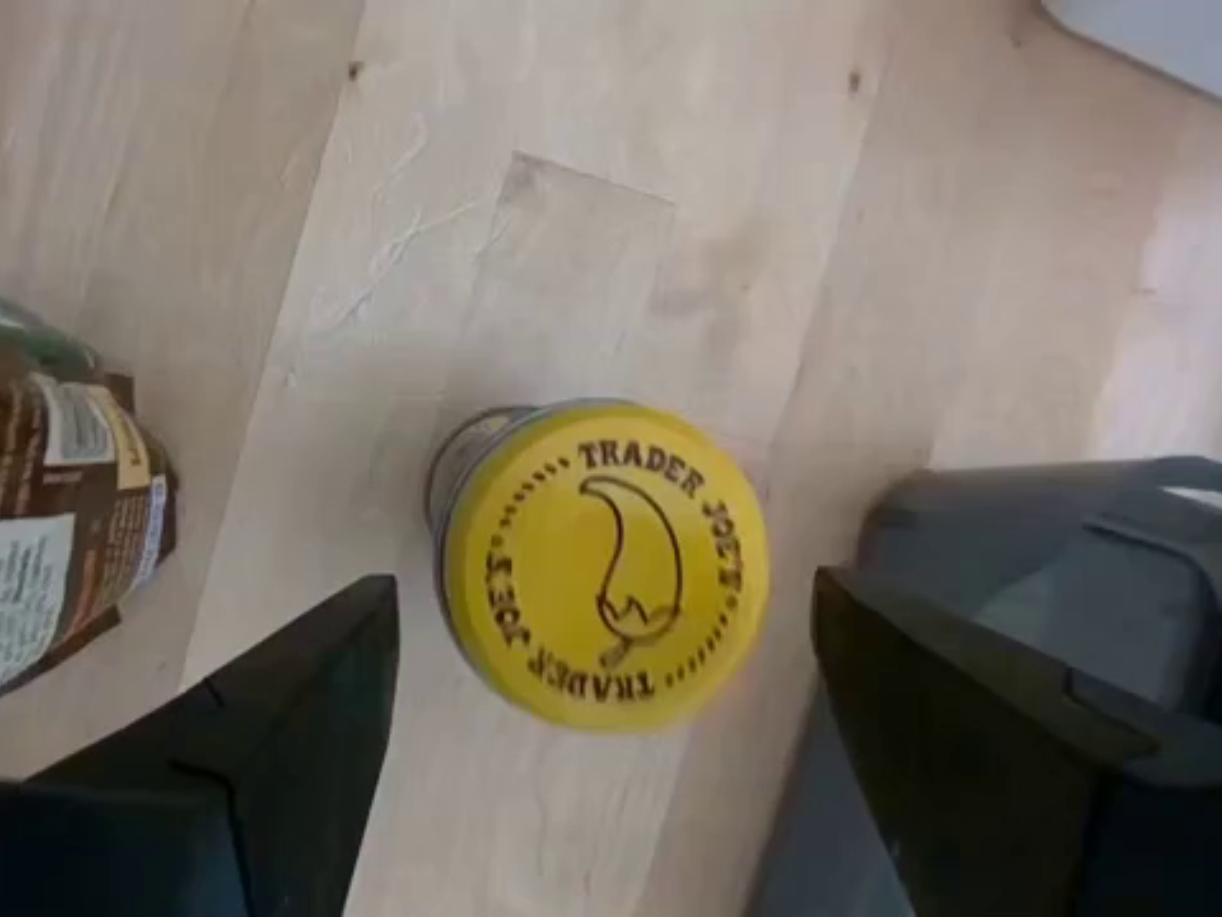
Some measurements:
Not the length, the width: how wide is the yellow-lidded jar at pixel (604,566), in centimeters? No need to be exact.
5
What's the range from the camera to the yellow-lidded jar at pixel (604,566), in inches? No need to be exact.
5
